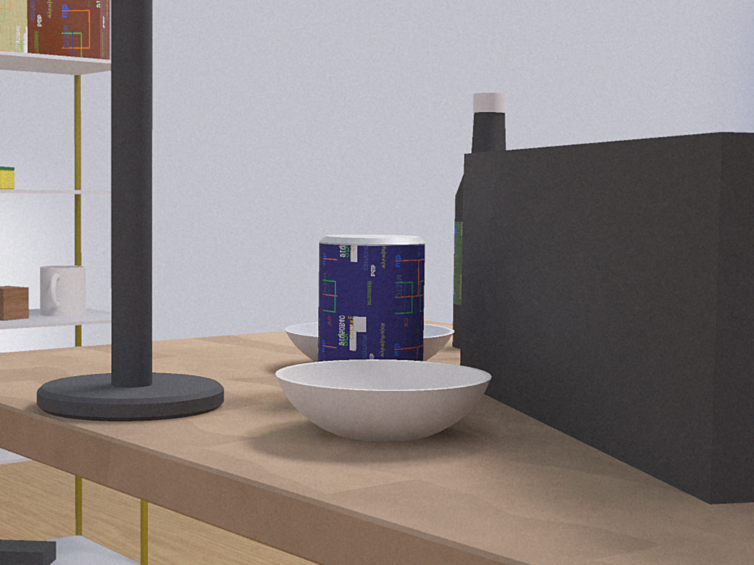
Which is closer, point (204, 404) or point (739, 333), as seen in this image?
point (739, 333)

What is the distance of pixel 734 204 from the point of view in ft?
1.89

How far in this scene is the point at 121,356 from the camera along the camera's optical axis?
81.5cm

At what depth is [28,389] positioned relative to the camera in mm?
891

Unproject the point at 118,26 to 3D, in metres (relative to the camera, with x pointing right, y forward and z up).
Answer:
(-0.162, 0.801, 0.161)

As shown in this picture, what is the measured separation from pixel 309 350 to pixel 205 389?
183 mm

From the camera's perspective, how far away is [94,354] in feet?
3.56

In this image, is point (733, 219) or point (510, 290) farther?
point (510, 290)

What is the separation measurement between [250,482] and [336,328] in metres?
0.26

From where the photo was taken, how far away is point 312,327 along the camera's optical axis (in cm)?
106.3

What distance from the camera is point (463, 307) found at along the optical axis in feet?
3.10

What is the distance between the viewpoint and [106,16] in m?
2.09

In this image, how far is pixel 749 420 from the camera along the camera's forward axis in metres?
0.59

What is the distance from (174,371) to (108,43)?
4.075 ft

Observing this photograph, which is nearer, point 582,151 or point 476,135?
point 582,151

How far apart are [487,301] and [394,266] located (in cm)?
7.7

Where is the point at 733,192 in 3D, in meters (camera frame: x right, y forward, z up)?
(0.161, 0.577, 0.041)
